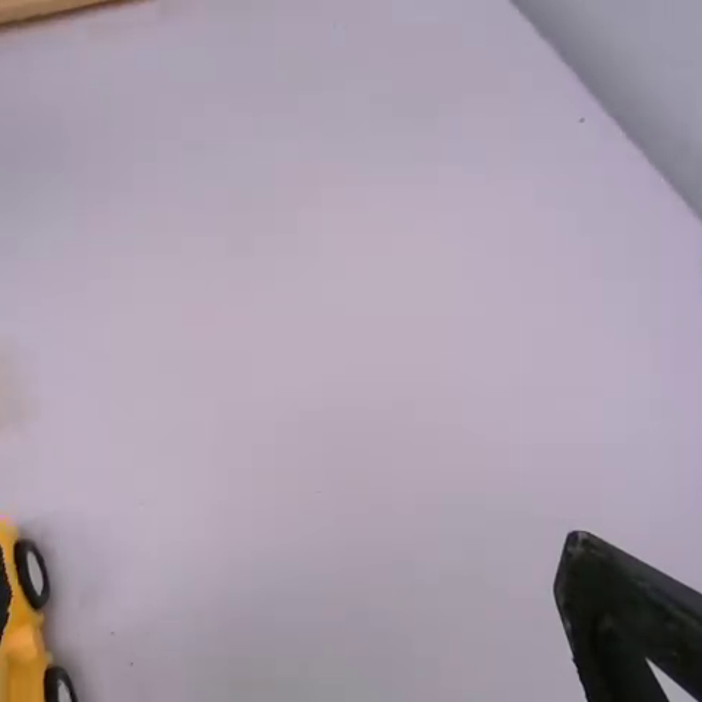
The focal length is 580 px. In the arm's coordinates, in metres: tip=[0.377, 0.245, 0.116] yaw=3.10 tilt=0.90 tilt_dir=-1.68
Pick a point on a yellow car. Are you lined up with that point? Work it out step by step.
Yellow car: at (22, 676)
Where the gripper would land, going straight down: (254, 604)
Offset right in the picture: about -0.079 m
Offset up in the picture: about -0.024 m
Picture right, in the arm's axes = (cos(yaw), sin(yaw)) = (cos(3.10), sin(3.10)) = (-0.999, 0.042)
Picture up, in the arm's axes = (-sin(yaw), cos(yaw)) = (-0.042, -0.999)
Move = offset right * picture right + offset up * picture up = -0.079 * (-0.999, 0.042) + (-0.024) * (-0.042, -0.999) = (0.080, 0.021) m
Target = tip + move = (0.377, 0.245) + (0.080, 0.021) = (0.457, 0.266) m
Distance to move = sqrt(0.080^2 + 0.021^2) = 0.083 m
Lined up (within 0.02 m)? 0.083 >= 0.02, so no
